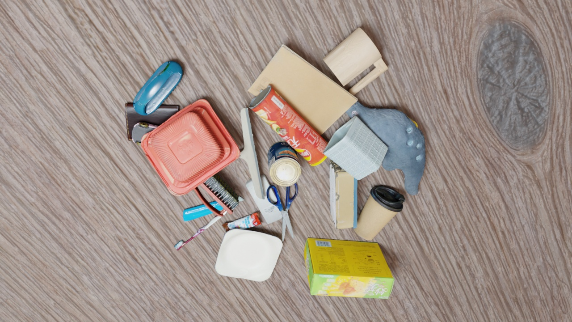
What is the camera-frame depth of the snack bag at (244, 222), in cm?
109.1
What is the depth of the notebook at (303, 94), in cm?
94.5
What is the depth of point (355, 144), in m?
0.904
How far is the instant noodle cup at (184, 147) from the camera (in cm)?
90.7
